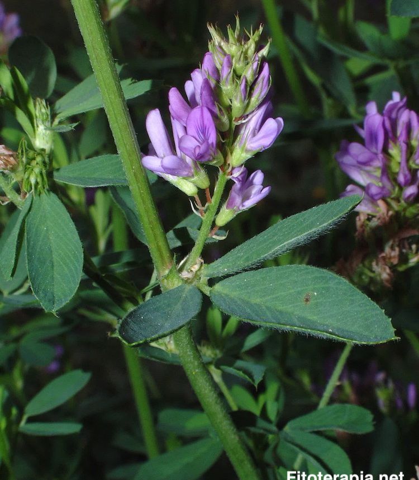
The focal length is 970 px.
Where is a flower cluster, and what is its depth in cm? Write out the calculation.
Pixel: (219, 121)
Edges: (194, 195), (237, 19)
Size in the image = √((237 − 194)² + (195 − 19)²) = 181 px
Physical size ≈ 2.4 cm
Distance = focal length × physical size / size in the image = 970 × 2.4 / 181 = 12.9 cm
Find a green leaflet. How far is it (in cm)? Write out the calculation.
Pixel: (303, 304)
Edges: (215, 285), (390, 322)
Size in the image = √((390 − 215)² + (322 − 285)²) = 179 px
Physical size ≈ 2.3 cm
Distance = focal length × physical size / size in the image = 970 × 2.3 / 179 = 12.5 cm
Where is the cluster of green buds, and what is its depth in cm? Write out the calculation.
Pixel: (240, 69)
Edges: (237, 17), (247, 114)
Size in the image = √((247 − 237)² + (114 − 17)²) = 98 px
Physical size ≈ 1.3 cm
Distance = focal length × physical size / size in the image = 970 × 1.3 / 98 = 12.9 cm
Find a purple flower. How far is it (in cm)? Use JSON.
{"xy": [256, 133], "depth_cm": 12.9}
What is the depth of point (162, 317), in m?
0.123
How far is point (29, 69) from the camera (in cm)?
15.4
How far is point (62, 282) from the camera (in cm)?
12.9
